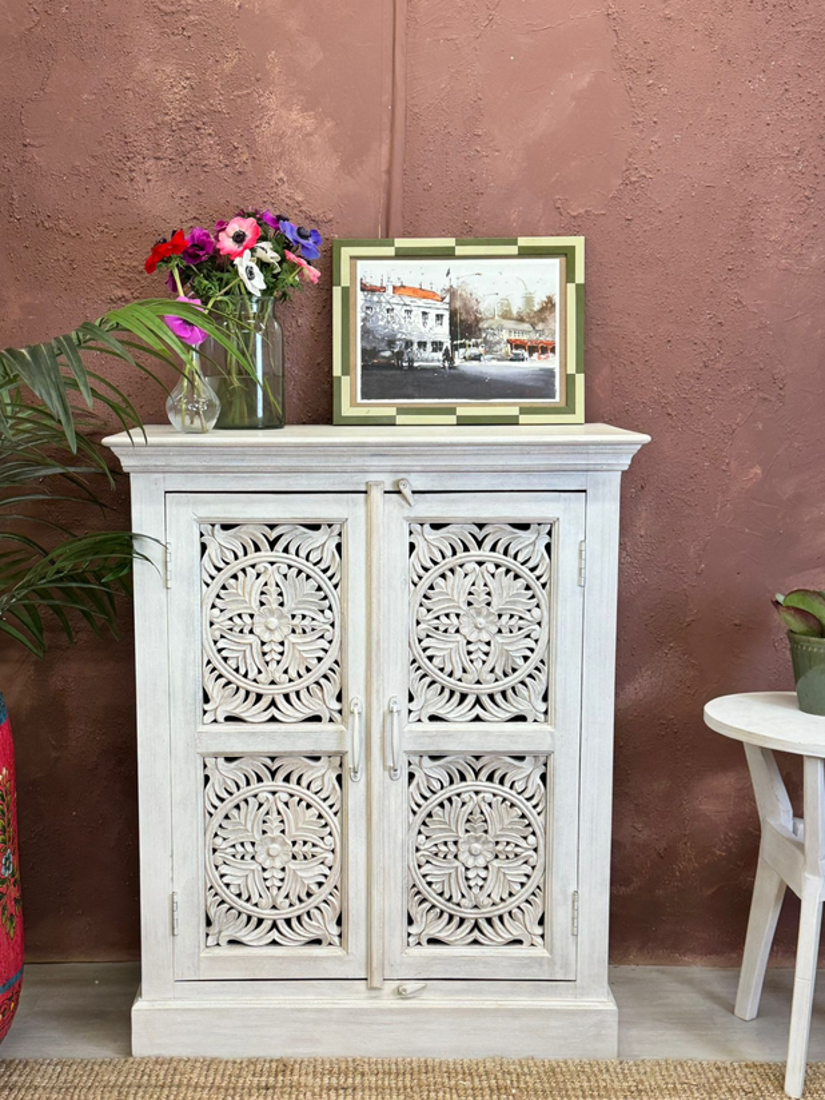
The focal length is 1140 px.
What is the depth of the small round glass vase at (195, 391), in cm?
221.5
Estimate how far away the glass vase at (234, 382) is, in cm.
231.1
